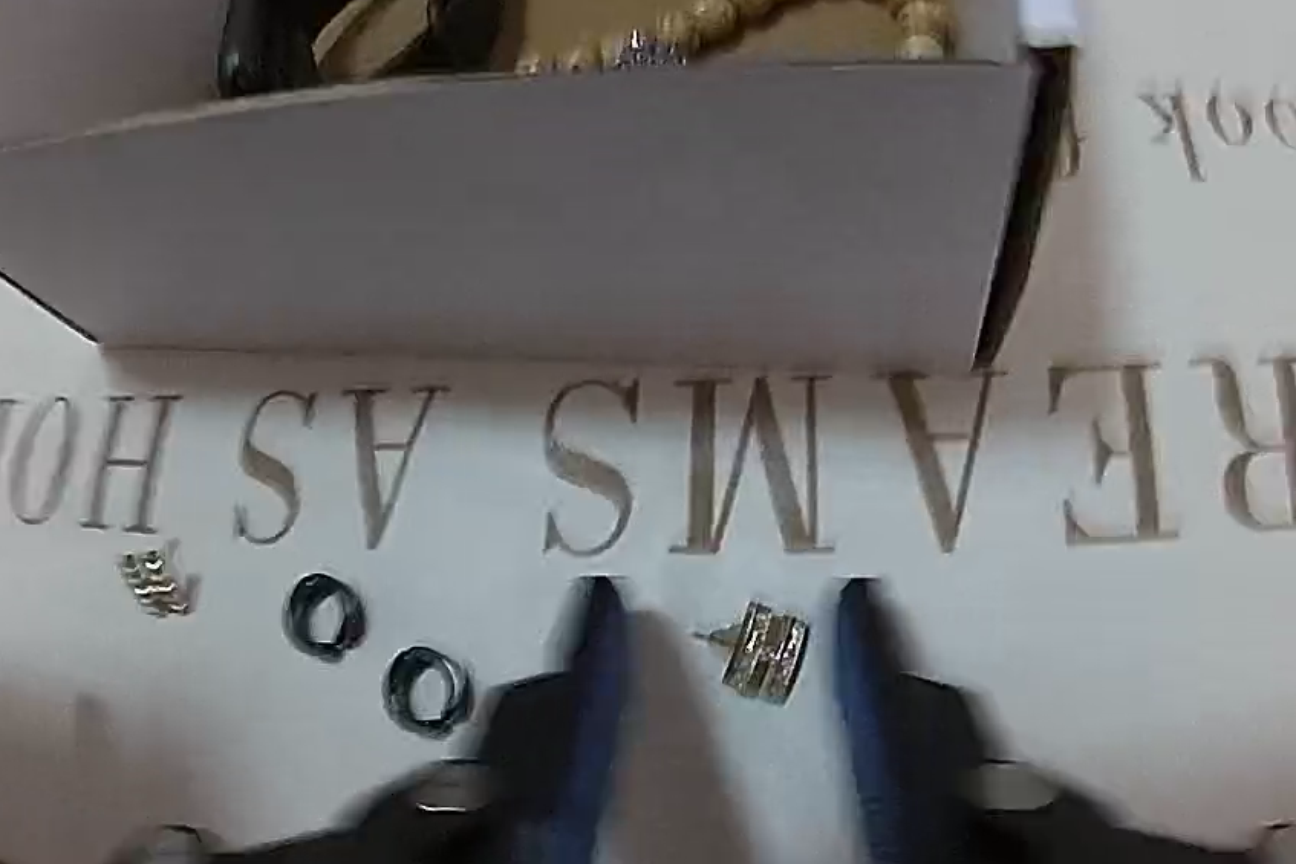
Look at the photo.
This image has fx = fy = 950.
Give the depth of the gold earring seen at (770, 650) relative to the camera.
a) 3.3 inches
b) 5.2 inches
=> b
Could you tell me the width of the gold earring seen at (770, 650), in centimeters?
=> 1.5 centimeters.
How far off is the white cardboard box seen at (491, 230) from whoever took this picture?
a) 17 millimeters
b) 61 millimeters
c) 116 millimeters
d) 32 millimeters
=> c
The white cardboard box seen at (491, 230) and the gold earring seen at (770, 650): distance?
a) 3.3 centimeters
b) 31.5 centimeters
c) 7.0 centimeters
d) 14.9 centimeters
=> c
